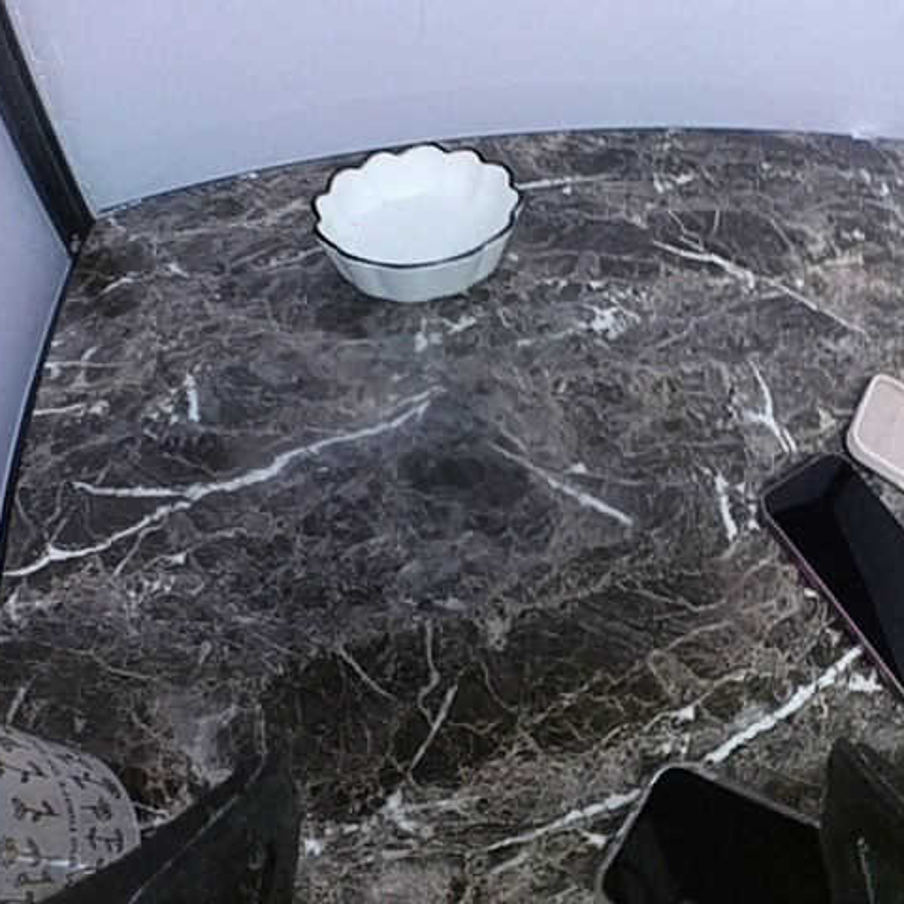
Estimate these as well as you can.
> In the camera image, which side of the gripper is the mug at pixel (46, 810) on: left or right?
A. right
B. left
B
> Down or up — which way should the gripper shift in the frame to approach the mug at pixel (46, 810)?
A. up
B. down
B
